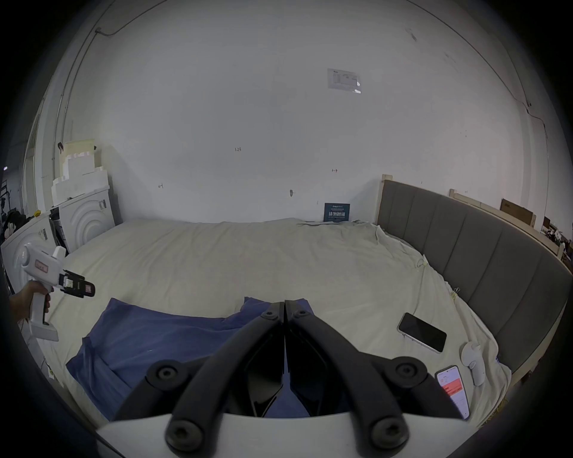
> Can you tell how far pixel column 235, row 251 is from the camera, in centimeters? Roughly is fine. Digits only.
69
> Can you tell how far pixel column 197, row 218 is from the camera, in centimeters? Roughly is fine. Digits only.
111
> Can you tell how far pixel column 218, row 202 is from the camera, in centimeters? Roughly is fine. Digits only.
107
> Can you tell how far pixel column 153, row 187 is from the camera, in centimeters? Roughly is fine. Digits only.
102
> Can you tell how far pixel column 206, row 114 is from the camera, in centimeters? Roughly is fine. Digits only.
85
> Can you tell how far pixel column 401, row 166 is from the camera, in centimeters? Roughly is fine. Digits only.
97
